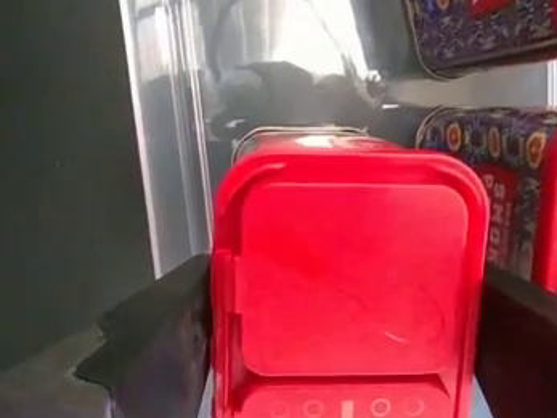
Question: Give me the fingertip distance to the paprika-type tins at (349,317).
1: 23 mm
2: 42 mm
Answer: 1

